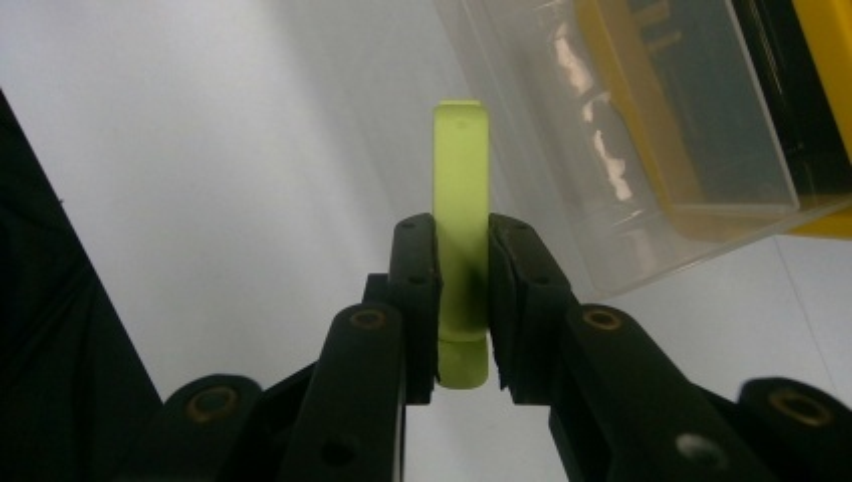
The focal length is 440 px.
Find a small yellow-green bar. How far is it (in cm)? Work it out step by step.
Position in the image: (459, 201)
Endpoints: (461, 101), (461, 388)
Size in pixels = 388 - 101 = 287 px
Real size ≈ 6.2 cm
Depth = focal length × real size / size in pixels = 440 × 6.2 / 287 = 9.5 cm
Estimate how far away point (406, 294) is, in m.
0.075
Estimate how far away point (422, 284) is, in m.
0.076
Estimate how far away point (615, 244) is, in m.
0.236
